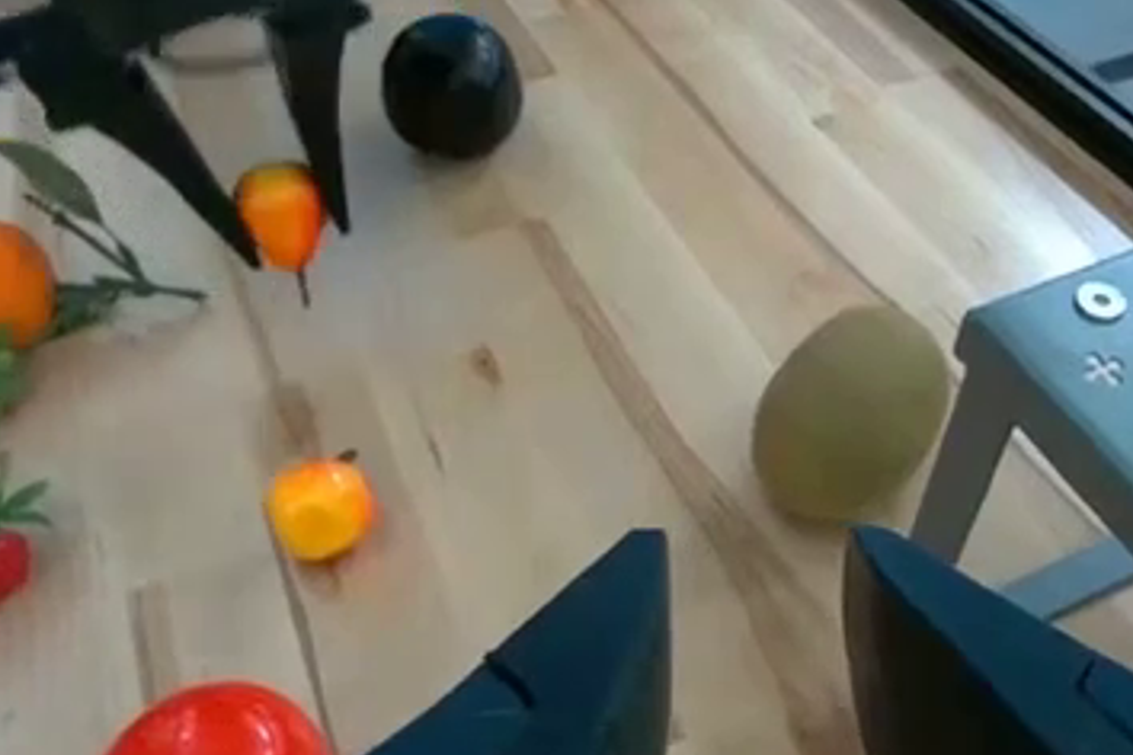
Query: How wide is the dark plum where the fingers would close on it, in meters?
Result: 0.056
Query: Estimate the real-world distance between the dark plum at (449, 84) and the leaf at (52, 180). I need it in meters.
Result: 0.148
